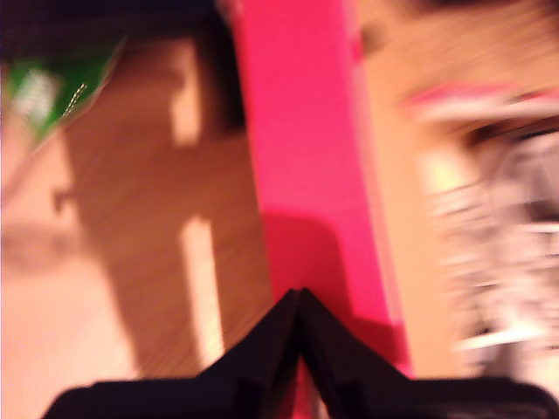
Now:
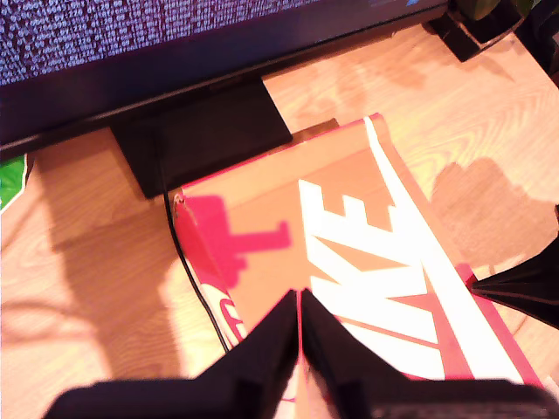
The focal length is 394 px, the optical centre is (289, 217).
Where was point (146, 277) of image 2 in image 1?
[167, 231]
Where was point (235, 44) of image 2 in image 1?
out of view
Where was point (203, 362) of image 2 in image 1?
[218, 329]
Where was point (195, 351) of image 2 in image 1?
[210, 317]
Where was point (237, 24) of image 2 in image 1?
out of view
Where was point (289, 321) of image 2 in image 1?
on the gripper
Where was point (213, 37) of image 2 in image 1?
out of view
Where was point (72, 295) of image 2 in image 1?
[86, 240]
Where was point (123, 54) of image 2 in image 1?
out of view
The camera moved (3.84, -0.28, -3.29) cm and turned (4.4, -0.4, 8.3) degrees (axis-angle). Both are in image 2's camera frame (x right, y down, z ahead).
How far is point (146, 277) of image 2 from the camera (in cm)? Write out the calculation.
Same point in image 1: (167, 231)
Lens distortion: small
Corrected for the turn = (167, 231) rotated by (-4.4, 0.4, -8.3) degrees = (175, 279)
Shift in x = 175 − 146 = 29 px
Pixels from centre = 175 − 289 = -114 px
Depth = (focal length × move right − pixels from centre × move ahead) / shift = (394 × 3.84 − (-114) × (-3.29)) / 29 = (1512.96 − 375.06) / 29 = 1137.9 / 29 = 39.2 cm
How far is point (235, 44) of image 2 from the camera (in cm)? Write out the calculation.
Same point in image 1: out of view, so can't triangulate
Estimated depth ≈ 31.8 cm
